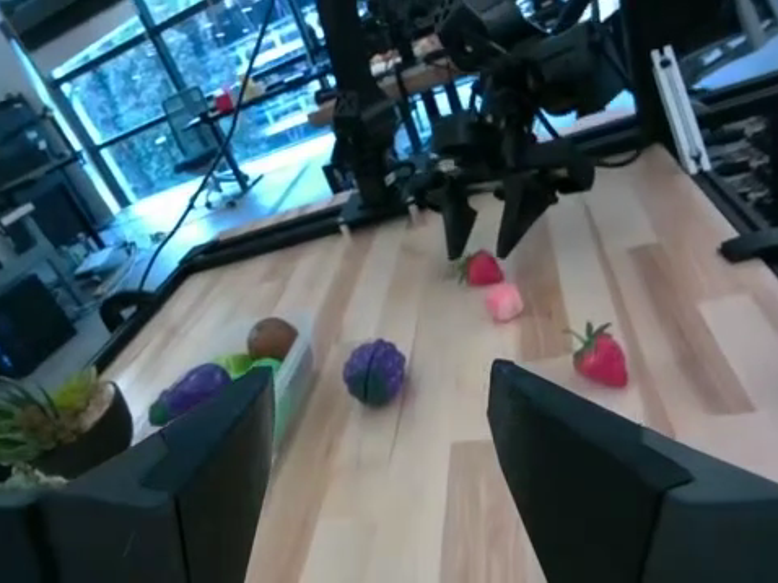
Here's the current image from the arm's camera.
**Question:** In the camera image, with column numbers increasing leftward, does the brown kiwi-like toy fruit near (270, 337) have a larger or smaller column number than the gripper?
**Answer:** larger

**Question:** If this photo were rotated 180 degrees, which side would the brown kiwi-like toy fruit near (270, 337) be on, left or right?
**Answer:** right

